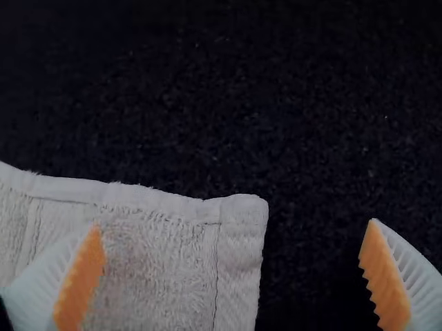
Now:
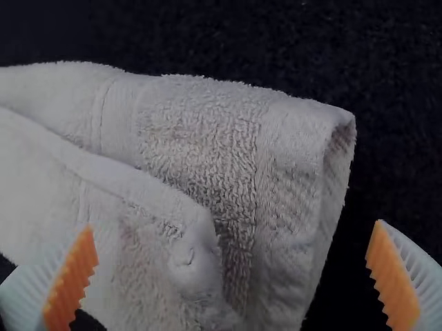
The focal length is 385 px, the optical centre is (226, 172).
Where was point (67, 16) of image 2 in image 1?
out of view
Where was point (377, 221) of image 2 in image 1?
on the gripper
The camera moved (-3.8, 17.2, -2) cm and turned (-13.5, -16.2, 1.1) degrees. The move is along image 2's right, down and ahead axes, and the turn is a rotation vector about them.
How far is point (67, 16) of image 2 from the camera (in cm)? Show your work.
In image 1: out of view, so can't triangulate
Estimated depth ≈ 19.2 cm
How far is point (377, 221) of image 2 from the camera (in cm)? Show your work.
In image 1: it moves with the camera, so can't triangulate
Estimated depth ≈ 11.1 cm
